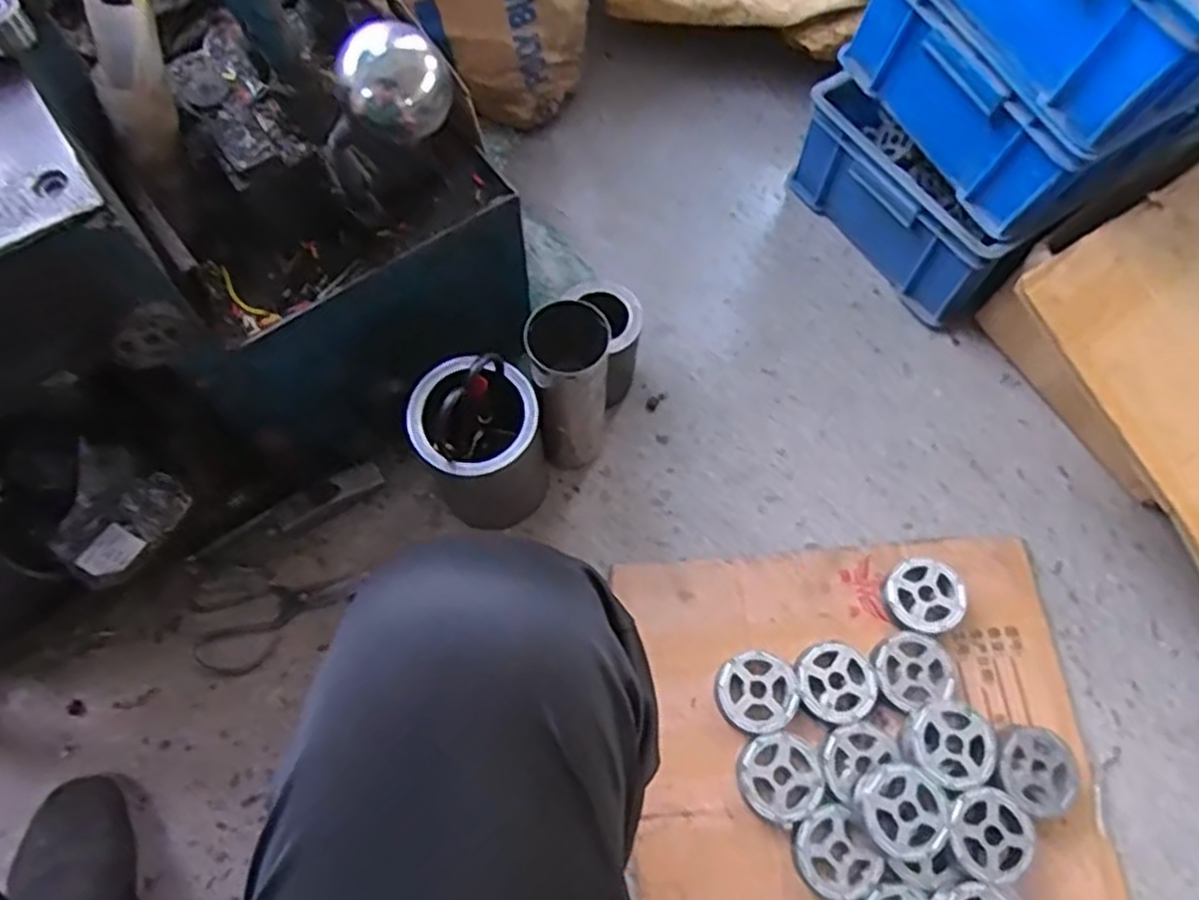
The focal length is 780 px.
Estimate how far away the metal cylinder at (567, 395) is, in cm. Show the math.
Edges: (569, 299), (558, 468)
Actual size ≈ 17.0 cm
Apparent size = √((569 − 558)² + (468 − 299)²) = 169 px
Depth = focal length × actual size ÷ apparent size = 780 × 17.0 ÷ 169 = 78.5 cm
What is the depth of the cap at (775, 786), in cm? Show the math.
Edges: (784, 731), (784, 828)
Actual size ≈ 9.3 cm
Apparent size = 828 − 731 = 97 px
Depth = focal length × actual size ÷ apparent size = 780 × 9.3 ÷ 97 = 74.8 cm
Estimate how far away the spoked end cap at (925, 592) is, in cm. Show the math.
Edges: (883, 596), (967, 596)
Actual size ≈ 8.7 cm
Apparent size = 967 − 883 = 84 px
Depth = focal length × actual size ÷ apparent size = 780 × 8.7 ÷ 84 = 80.8 cm
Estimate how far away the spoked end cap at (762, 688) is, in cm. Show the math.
Edges: (714, 693), (799, 693)
Actual size ≈ 8.3 cm
Apparent size = 799 − 714 = 85 px
Depth = focal length × actual size ÷ apparent size = 780 × 8.3 ÷ 85 = 76.2 cm
